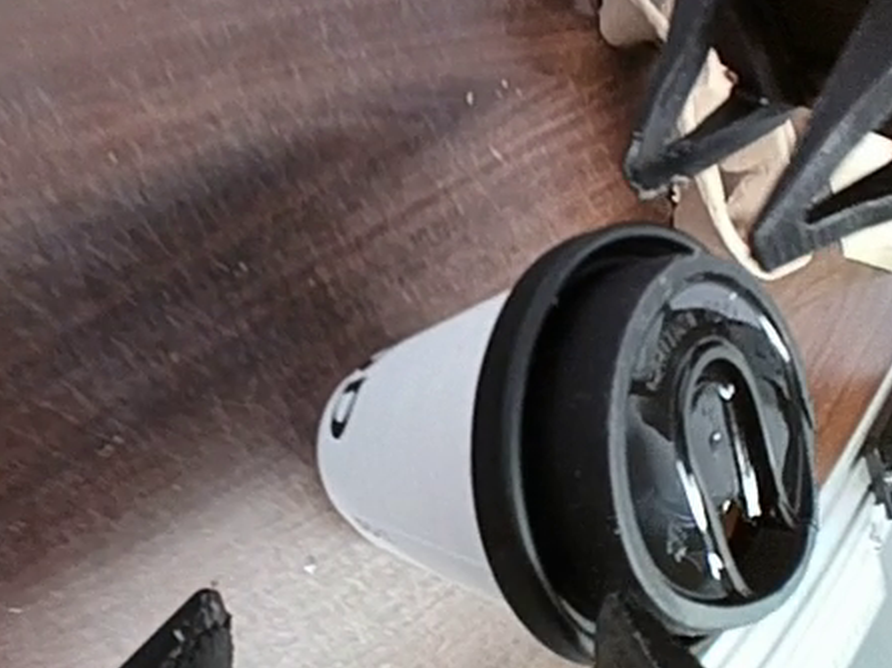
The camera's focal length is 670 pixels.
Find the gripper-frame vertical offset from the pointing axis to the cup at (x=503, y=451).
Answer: It's 2.2 centimetres up.
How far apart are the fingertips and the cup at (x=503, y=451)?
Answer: About 3.1 centimetres straight-line.
